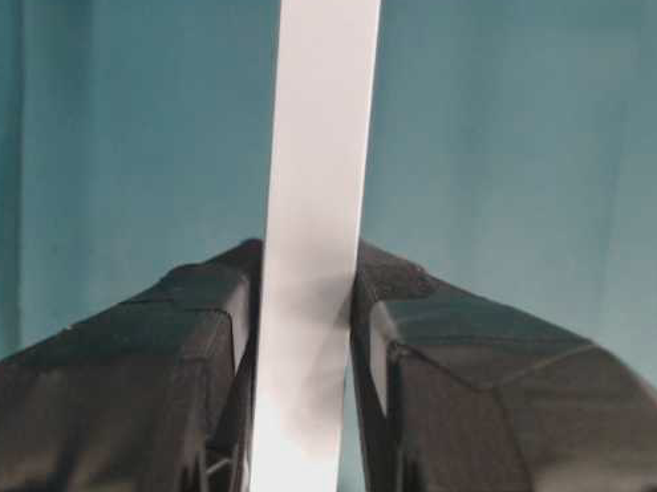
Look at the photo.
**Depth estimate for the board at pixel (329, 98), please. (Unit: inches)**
about 5.1 inches

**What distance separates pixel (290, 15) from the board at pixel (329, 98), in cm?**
about 1.4 centimeters

